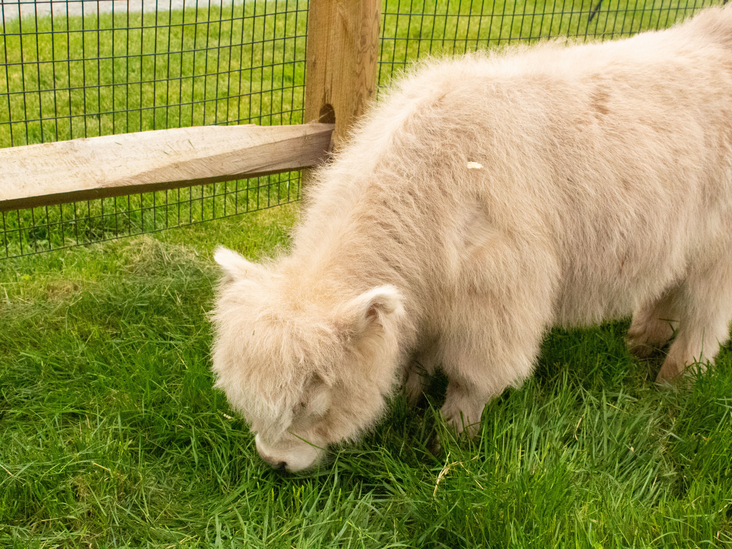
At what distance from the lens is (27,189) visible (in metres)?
3.05

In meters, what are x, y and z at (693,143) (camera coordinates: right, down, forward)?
(1.54, -0.62, 3.03)

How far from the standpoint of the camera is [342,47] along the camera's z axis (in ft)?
12.1

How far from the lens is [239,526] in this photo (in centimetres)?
273

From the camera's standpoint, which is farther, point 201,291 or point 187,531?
point 201,291

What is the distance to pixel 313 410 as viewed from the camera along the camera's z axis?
251 cm

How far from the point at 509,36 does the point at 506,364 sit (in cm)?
578

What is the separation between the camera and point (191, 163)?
11.5 feet

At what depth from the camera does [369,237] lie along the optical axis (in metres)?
2.60

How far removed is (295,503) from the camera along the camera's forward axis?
2850 millimetres

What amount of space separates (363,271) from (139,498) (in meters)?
1.44

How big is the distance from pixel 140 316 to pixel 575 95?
111 inches

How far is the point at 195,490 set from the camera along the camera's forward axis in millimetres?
2932

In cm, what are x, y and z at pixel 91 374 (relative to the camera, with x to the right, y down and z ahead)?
(-150, 55, 352)

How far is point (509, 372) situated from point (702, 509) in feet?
3.05

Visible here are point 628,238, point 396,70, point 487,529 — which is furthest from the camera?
point 396,70

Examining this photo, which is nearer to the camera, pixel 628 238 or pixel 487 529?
pixel 487 529

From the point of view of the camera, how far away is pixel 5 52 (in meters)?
3.61

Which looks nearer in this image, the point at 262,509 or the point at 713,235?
the point at 262,509

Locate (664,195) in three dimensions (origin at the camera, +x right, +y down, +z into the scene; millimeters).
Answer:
(1388, -369, 2999)

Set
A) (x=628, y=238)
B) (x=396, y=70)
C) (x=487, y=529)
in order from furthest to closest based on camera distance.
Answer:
(x=396, y=70) → (x=628, y=238) → (x=487, y=529)

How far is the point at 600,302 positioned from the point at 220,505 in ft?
6.74

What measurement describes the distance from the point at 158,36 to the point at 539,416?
6168 mm
